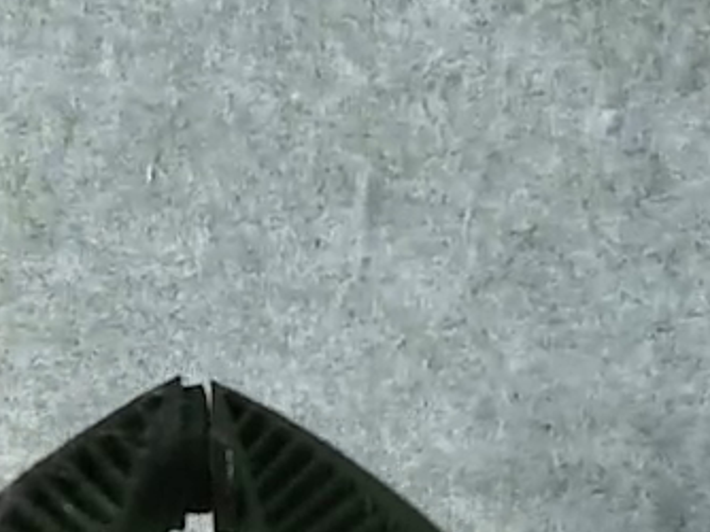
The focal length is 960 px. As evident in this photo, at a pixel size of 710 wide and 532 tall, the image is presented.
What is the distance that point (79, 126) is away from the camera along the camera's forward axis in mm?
228

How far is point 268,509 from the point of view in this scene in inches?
4.18

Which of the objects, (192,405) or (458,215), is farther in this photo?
(458,215)

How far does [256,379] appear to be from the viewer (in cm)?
24.3

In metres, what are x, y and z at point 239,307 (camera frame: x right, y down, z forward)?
(-0.029, 0.010, 0.238)

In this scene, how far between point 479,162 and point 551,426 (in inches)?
2.69

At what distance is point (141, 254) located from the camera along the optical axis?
0.773ft

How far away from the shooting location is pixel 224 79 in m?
0.226

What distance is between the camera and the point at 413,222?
9.20 inches

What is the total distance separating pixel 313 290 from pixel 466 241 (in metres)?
0.039

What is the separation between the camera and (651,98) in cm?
22.7

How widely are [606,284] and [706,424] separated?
0.043 m

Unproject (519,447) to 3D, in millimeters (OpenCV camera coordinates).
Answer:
(41, 45, 246)

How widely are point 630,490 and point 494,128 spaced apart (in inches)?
3.80

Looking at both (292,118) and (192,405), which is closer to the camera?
(192,405)

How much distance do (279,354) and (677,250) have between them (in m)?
0.097

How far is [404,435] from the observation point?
24.6 cm

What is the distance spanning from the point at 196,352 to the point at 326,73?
76 mm

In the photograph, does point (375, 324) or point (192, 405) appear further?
point (375, 324)

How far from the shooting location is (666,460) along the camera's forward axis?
0.810 ft

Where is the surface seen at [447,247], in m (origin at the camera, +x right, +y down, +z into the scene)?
(0.022, -0.004, 0.235)
